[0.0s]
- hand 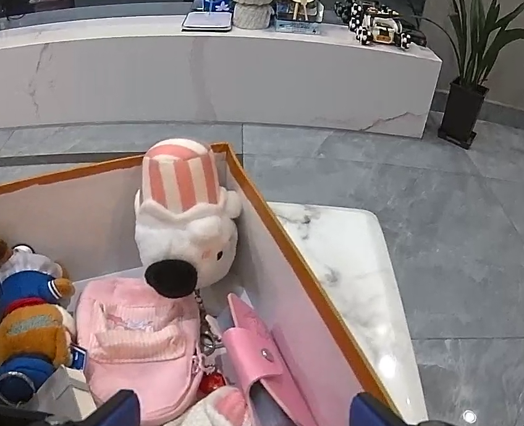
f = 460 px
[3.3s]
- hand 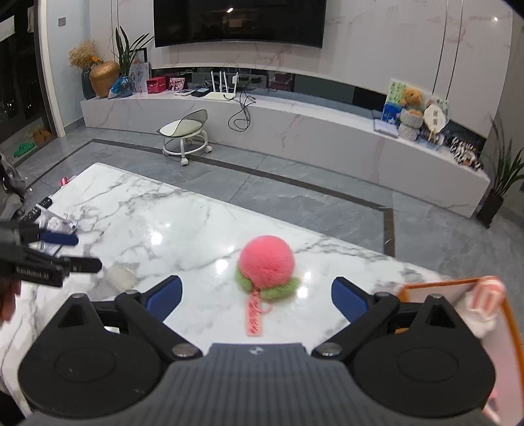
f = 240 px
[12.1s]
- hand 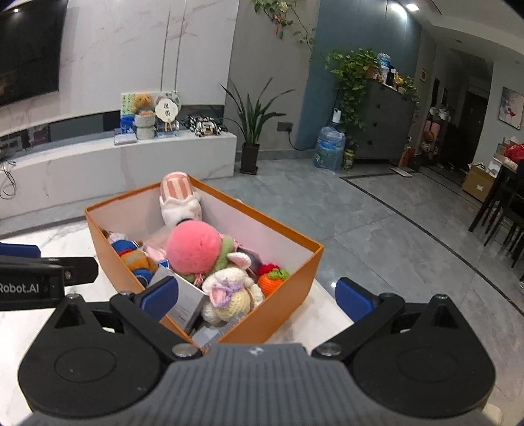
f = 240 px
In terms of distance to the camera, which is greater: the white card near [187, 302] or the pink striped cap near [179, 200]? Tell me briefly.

The pink striped cap, I'd say.

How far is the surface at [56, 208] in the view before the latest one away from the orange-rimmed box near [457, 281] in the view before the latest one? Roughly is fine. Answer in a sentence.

My estimate is 0.87 meters.

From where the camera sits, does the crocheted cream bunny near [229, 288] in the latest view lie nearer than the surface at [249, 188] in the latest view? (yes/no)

yes

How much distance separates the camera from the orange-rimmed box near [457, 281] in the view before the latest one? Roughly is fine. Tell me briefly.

0.25 meters or so.

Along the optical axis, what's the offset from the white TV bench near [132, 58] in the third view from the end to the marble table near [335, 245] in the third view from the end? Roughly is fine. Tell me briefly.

-0.91 meters.

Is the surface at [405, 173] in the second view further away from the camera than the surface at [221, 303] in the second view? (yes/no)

yes

